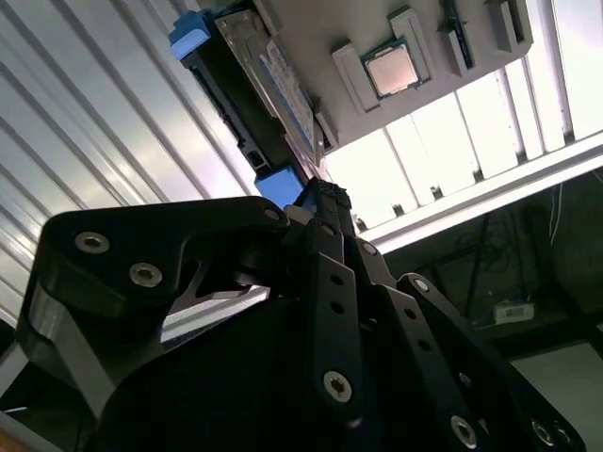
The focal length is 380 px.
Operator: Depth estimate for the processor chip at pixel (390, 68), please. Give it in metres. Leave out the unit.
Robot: 0.284
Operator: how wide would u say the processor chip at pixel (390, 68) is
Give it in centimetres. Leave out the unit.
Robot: 3.2
